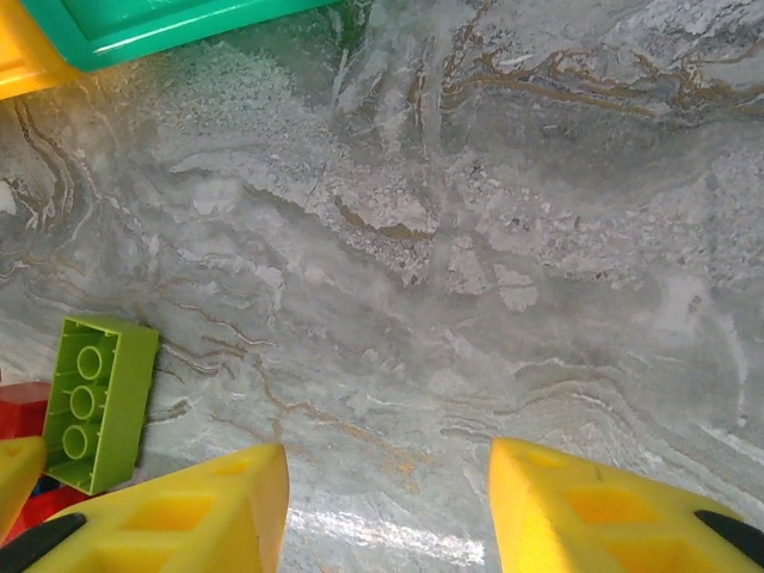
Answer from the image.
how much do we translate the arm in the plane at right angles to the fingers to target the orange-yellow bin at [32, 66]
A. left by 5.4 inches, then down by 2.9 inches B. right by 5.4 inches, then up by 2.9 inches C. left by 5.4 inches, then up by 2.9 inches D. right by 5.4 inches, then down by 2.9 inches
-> C
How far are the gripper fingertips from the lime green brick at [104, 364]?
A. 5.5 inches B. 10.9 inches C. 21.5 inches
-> A
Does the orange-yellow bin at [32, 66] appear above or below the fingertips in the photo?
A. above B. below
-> A
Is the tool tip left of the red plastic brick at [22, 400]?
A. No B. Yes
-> A
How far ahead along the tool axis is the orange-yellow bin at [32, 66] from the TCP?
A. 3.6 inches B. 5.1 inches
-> B
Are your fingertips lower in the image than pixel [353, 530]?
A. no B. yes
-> A
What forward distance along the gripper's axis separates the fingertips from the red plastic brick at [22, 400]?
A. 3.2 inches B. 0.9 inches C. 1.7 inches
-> A
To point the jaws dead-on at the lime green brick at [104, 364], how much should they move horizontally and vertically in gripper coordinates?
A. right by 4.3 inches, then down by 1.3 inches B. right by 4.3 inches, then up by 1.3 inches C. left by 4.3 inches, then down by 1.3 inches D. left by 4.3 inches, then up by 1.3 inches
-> C
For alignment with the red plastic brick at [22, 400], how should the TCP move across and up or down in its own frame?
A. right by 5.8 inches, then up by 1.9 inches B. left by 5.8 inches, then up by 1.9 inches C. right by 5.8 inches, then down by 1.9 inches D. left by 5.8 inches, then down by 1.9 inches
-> D
